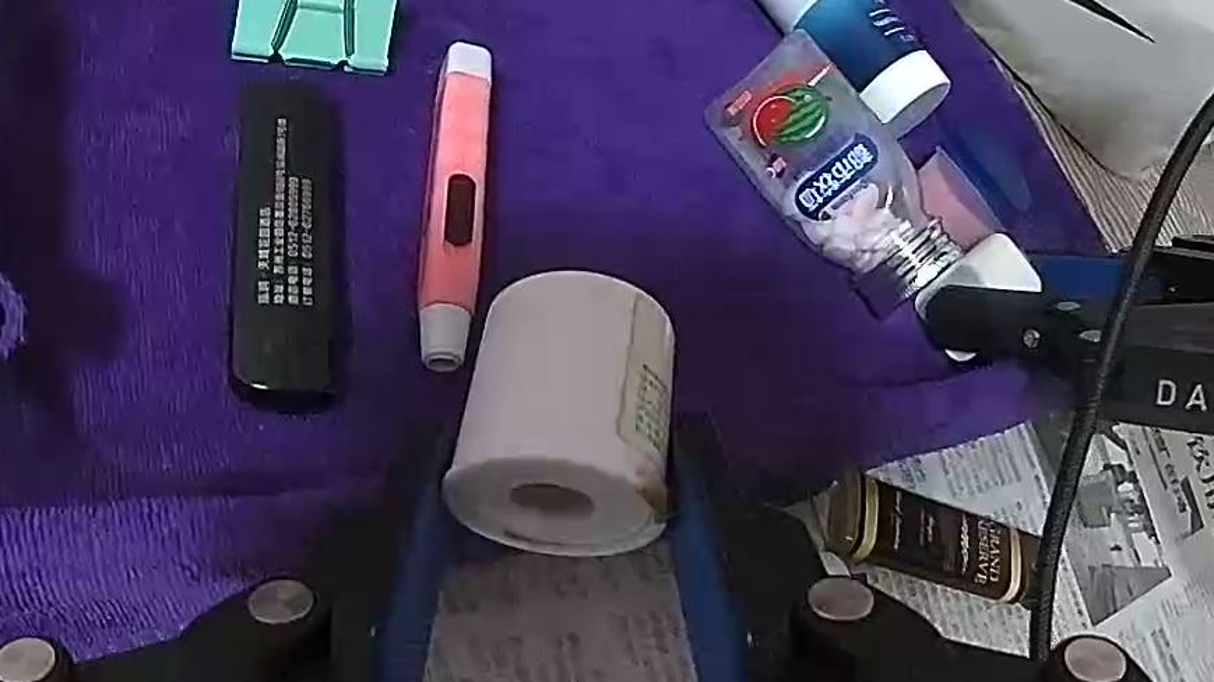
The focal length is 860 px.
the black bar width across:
0.9 inches
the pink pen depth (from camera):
7.3 inches
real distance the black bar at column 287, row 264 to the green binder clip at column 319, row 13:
2.9 inches
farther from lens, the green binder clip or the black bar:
The green binder clip
